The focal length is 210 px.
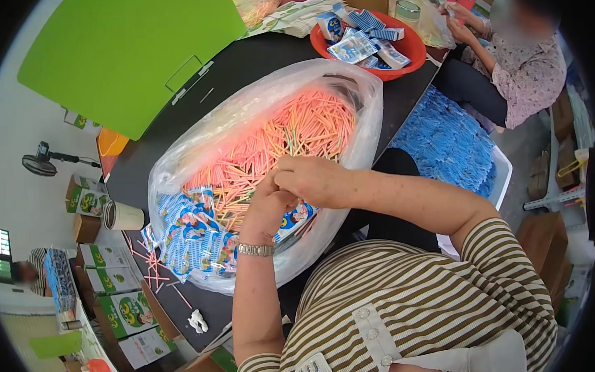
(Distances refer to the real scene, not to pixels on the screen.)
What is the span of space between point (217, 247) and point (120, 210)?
334mm

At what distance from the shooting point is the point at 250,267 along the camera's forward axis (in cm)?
28.4

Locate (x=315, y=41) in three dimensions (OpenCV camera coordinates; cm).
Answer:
(5.0, -35.8, 41.6)

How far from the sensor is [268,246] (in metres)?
0.309

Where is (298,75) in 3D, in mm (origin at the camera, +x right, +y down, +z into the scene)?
(4, -204, 340)

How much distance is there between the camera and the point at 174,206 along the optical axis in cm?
44.0

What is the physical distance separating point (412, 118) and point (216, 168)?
61.1cm

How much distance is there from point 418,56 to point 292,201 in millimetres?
458

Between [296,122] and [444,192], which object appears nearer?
[444,192]

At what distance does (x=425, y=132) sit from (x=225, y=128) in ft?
1.945

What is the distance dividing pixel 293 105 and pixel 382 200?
0.312m

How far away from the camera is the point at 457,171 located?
0.519 meters

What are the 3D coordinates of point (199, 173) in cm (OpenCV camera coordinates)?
(-24.1, -3.2, 46.8)

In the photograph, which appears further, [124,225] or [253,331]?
[124,225]

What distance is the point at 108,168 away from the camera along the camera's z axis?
2.049ft

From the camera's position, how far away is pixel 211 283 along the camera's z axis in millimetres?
414

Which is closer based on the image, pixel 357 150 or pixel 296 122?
pixel 357 150

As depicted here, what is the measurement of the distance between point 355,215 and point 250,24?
2.674 feet

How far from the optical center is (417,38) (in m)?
0.357

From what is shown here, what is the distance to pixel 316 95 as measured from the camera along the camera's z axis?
452 mm

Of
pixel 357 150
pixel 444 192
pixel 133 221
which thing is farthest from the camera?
pixel 133 221

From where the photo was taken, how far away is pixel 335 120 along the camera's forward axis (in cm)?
43.8

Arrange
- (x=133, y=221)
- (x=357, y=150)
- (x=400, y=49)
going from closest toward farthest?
(x=357, y=150) → (x=400, y=49) → (x=133, y=221)
